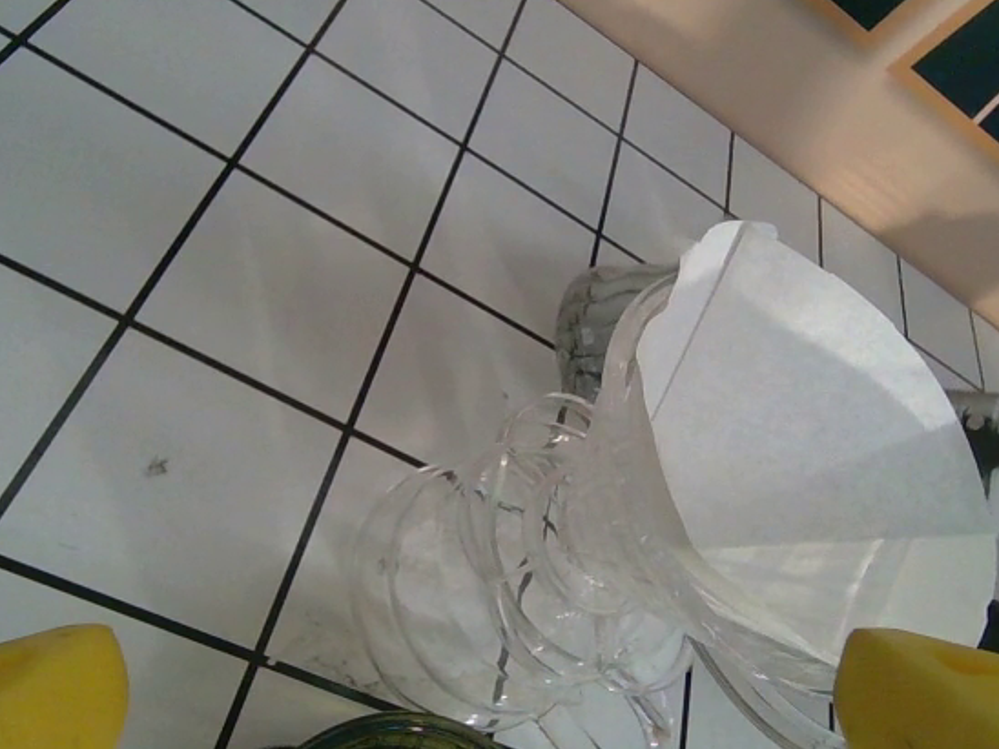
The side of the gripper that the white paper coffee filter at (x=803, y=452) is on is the right.
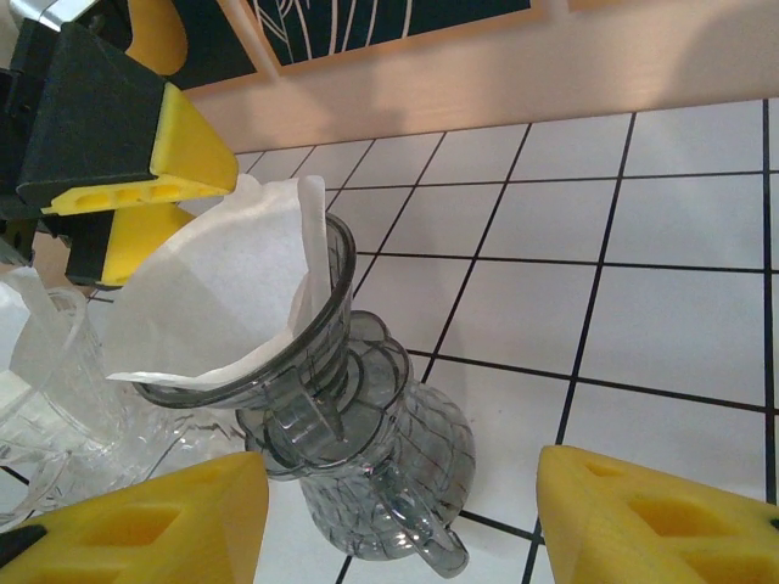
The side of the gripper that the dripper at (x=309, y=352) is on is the left.
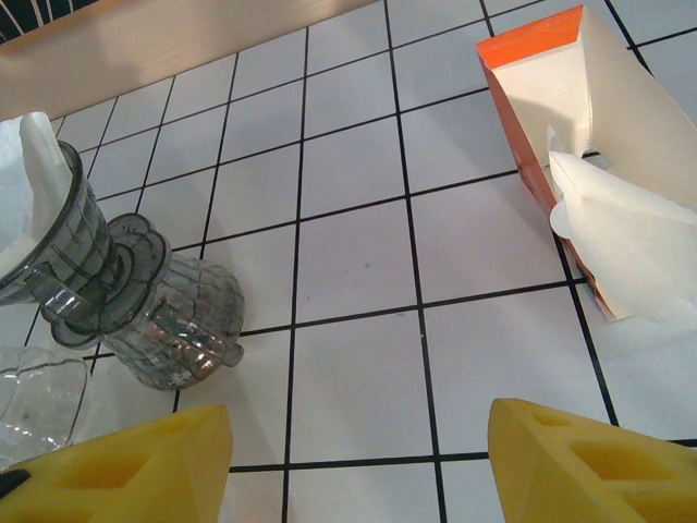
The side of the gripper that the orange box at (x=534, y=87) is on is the right.
